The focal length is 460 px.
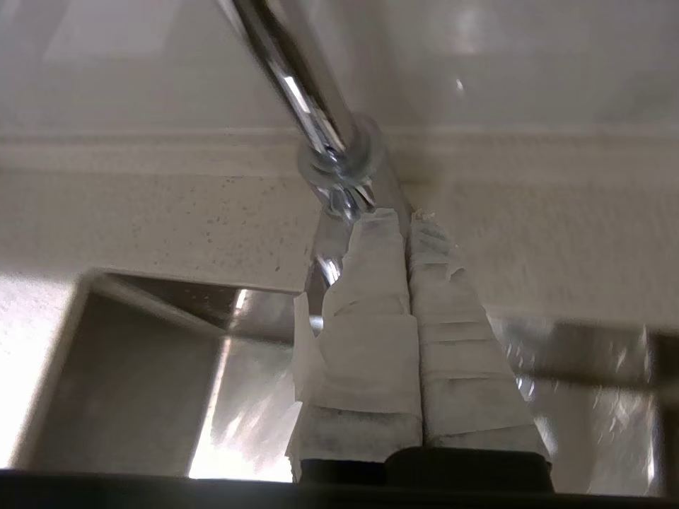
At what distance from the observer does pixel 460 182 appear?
321mm

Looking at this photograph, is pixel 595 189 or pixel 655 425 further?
pixel 655 425

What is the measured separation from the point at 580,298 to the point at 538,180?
0.271ft

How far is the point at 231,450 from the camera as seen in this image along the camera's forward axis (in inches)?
20.13

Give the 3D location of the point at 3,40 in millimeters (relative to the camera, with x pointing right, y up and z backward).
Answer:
(-217, 138, -302)

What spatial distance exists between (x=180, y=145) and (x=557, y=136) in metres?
0.28

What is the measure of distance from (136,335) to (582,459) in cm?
43.3

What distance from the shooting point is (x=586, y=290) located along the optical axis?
27.7 cm

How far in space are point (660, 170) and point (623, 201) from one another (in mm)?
28

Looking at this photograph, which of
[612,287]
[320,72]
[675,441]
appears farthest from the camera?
[675,441]

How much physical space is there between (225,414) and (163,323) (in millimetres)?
144

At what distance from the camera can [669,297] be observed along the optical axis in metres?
0.26

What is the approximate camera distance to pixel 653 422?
41.2 centimetres

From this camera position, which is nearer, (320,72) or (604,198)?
(320,72)

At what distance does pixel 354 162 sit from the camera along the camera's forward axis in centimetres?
23.0

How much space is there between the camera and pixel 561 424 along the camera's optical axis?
43.3 cm

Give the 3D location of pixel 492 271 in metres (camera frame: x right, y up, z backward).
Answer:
(0.102, -0.011, -0.299)

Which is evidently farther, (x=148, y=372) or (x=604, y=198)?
(x=148, y=372)

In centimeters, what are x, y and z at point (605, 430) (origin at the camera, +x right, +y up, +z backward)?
(25.5, -16.9, -42.3)

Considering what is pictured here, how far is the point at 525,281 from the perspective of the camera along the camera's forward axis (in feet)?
0.95

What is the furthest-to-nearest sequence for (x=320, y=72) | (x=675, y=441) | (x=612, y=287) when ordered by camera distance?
(x=675, y=441) > (x=612, y=287) > (x=320, y=72)

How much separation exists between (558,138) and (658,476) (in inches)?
13.16

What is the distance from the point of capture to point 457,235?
0.31m
